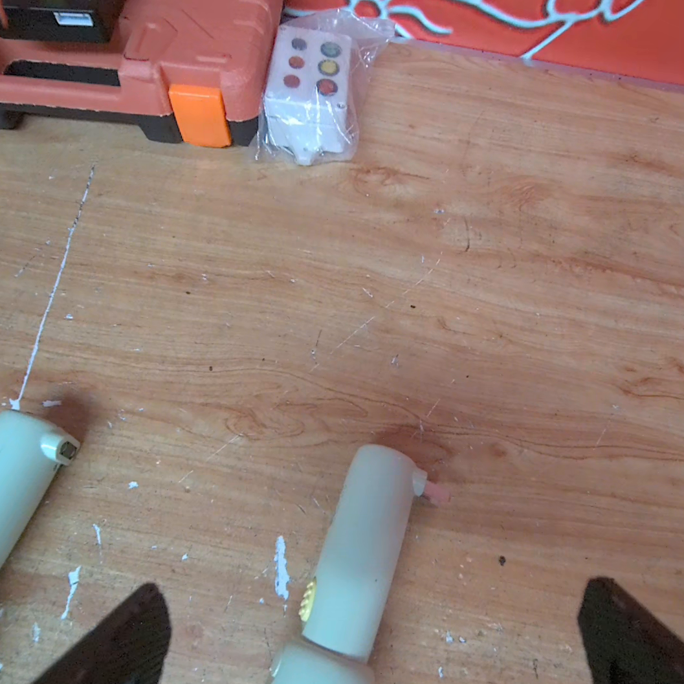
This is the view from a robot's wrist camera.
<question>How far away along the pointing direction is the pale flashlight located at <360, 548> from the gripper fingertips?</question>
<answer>Approx. 8.2 cm.</answer>
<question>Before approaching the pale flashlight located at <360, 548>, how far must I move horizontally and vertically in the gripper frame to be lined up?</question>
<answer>Left by 0.8 cm and down by 7.8 cm.</answer>
